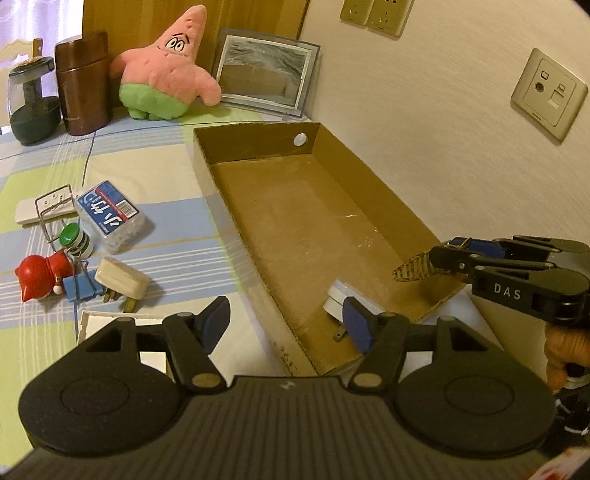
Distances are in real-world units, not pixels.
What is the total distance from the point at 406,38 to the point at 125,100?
0.504 metres

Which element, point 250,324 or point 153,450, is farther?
point 250,324

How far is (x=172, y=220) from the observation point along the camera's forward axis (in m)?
0.309

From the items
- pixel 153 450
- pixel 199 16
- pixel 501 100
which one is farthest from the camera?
pixel 199 16

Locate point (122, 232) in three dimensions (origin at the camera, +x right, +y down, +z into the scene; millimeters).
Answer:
(-176, -2, 256)

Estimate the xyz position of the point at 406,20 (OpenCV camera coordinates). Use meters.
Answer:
(0.189, -0.341, 0.307)

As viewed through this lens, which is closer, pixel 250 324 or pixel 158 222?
pixel 250 324

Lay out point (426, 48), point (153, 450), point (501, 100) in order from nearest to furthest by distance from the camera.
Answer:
point (153, 450)
point (501, 100)
point (426, 48)

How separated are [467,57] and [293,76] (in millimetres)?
361

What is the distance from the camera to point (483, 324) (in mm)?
299

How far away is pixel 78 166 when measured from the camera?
33.6cm

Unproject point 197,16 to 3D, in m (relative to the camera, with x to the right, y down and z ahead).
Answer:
(-0.171, -0.414, 0.377)

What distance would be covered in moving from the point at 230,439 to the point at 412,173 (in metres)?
0.428

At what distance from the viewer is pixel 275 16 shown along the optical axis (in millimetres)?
484

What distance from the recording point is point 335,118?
0.523 meters

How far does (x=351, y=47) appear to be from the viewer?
429 mm

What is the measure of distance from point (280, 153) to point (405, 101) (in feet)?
0.730

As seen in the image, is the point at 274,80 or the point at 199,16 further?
the point at 274,80

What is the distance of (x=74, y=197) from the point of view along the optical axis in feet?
0.914

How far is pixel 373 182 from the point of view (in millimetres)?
360

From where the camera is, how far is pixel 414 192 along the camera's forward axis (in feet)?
1.293

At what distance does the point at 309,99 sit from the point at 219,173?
336 millimetres

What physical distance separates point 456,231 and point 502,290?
23.8cm
